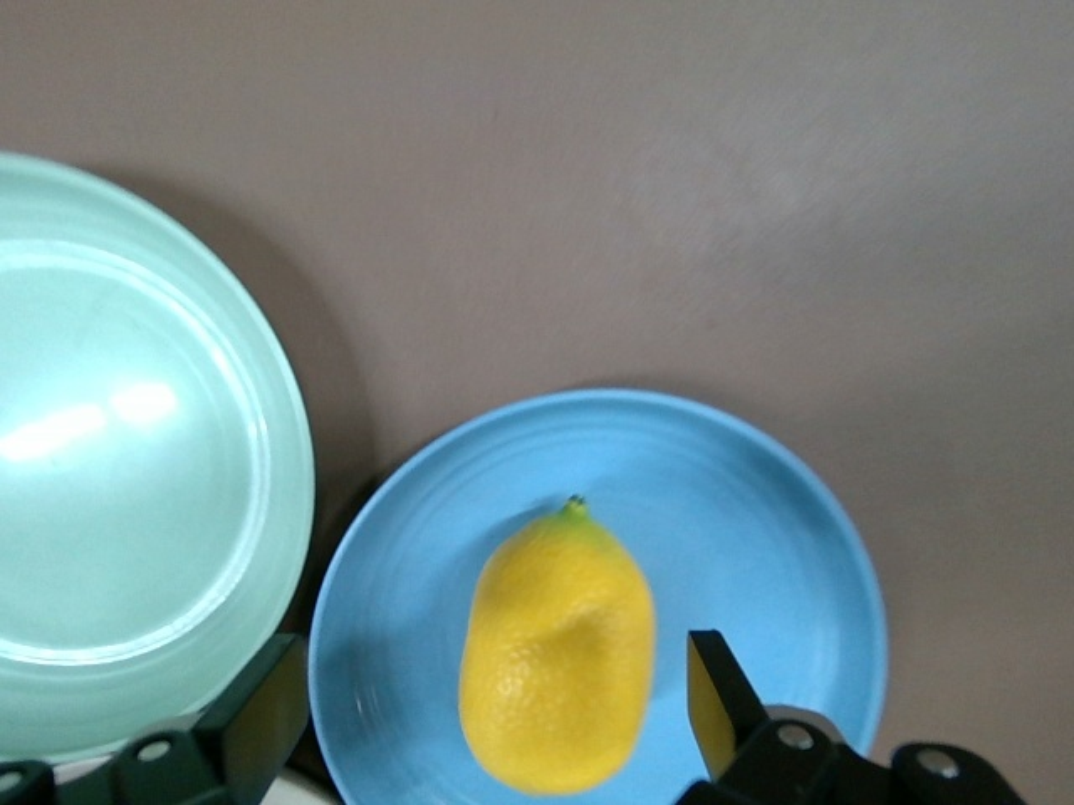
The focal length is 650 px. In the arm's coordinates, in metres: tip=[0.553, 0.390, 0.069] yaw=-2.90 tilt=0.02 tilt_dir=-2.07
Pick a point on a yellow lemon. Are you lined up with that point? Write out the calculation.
Yellow lemon: pixel (557, 646)
Going straight down, the gripper lands at: (502, 599)
Offset right in the image ≈ 0.015 m
Offset up in the image ≈ -0.011 m
Image right, in the arm's axes = (cos(yaw), sin(yaw)) = (cos(-2.90), sin(-2.90)) = (-0.971, -0.239)
Image up, in the arm's axes = (-sin(yaw), cos(yaw)) = (0.239, -0.971)
Move = offset right * image right + offset up * image up = 0.015 * (-0.971, -0.239) + (-0.011) * (0.239, -0.971) = (-0.017, 0.007) m
Goal = tip + move = (0.553, 0.390) + (-0.017, 0.007) = (0.536, 0.397) m
Length of the move = sqrt((-0.017)^2 + 0.007^2) = 0.018 m
Lined up (within 0.02 m)? 0.018 < 0.02, so yes
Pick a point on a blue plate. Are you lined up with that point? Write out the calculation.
Blue plate: pixel (789, 554)
Going straight down, the gripper lands at: (502, 599)
Offset right in the image ≈ 0.098 m
Offset up in the image ≈ 0.000 m
Image right, in the arm's axes = (cos(yaw), sin(yaw)) = (cos(-2.90), sin(-2.90)) = (-0.971, -0.239)
Image up, in the arm's axes = (-sin(yaw), cos(yaw)) = (0.239, -0.971)
Move = offset right * image right + offset up * image up = 0.098 * (-0.971, -0.239) + 0.000 * (0.239, -0.971) = (-0.095, -0.023) m
Goal = tip + move = (0.553, 0.390) + (-0.095, -0.023) = (0.458, 0.367) m
Length of the move = sqrt((-0.095)^2 + (-0.023)^2) = 0.098 m
Lined up (within 0.02 m)? 0.098 >= 0.02, so no
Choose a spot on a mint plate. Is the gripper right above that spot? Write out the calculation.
Mint plate: pixel (118, 453)
Going straight down, the gripper lands at: (502, 599)
Offset right in the image ≈ -0.129 m
Offset up in the image ≈ 0.040 m
Image right, in the arm's axes = (cos(yaw), sin(yaw)) = (cos(-2.90), sin(-2.90)) = (-0.971, -0.239)
Image up, in the arm's axes = (-sin(yaw), cos(yaw)) = (0.239, -0.971)
Move = offset right * image right + offset up * image up = -0.129 * (-0.971, -0.239) + 0.040 * (0.239, -0.971) = (0.135, -0.008) m
Goal = tip + move = (0.553, 0.390) + (0.135, -0.008) = (0.688, 0.382) m
Length of the move = sqrt(0.135^2 + (-0.008)^2) = 0.135 m
Lined up (within 0.02 m)? 0.135 >= 0.02, so no
